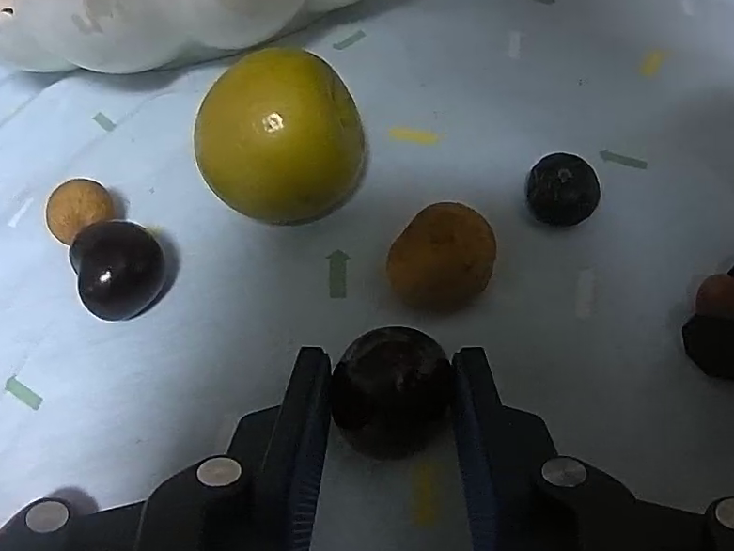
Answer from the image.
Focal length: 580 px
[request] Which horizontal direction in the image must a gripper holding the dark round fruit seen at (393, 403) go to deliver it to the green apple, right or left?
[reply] left
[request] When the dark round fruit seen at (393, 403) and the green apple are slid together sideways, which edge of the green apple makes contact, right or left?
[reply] right
